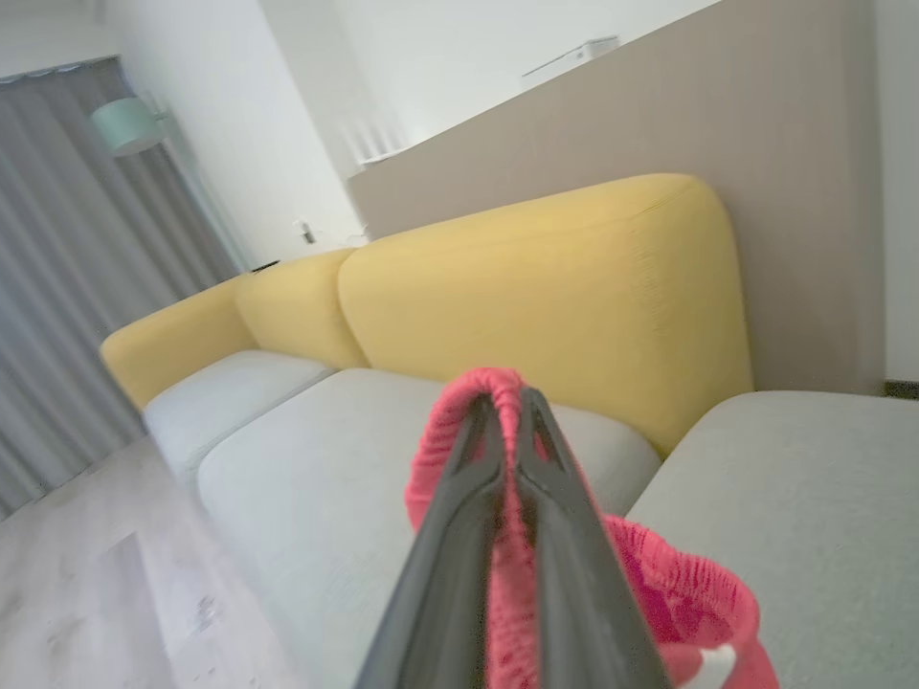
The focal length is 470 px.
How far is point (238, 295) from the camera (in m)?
2.297
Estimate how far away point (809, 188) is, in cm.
74.8
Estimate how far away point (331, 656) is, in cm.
57.0
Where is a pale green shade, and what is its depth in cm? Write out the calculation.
Pixel: (125, 122)
Edge pixels: (103, 140), (151, 112)
Size in pixels = sqrt((151 - 103)^2 + (140 - 112)^2) = 56 px
Real size: about 27.5 cm
Distance from the camera = focal length * real size / size in pixels = 470 * 27.5 / 56 = 230.8 cm
